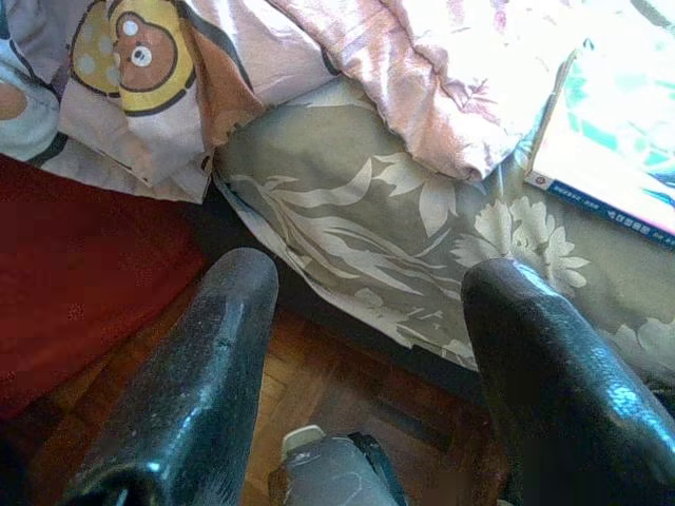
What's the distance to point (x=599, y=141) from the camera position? About 310 mm.
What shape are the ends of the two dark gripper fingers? Rounded, blunt tips
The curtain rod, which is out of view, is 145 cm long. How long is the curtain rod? The curtain rod is 145 cm long.
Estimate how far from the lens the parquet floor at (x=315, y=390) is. About 650 mm.
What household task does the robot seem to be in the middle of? Possibly tidying a bed
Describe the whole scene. A gripper with two dark, shiny fingers points towards the edge of a bed with a floral sheet. Rumpled bedding with a cartoon bear print and a book lie on the bed. Red fabric hangs at the left above a wooden floor.
